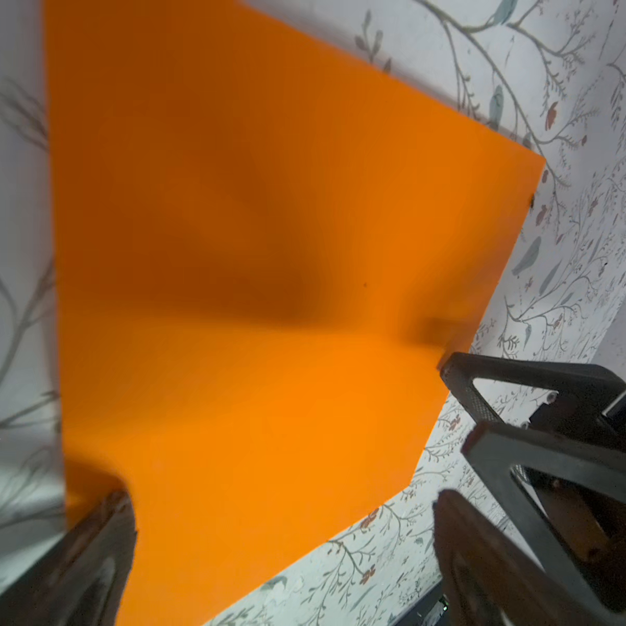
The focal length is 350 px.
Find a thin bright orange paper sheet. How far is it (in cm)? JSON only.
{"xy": [290, 214], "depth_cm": 9.5}
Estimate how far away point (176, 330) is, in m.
0.087
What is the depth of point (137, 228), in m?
0.074
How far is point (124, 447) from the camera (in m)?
0.091
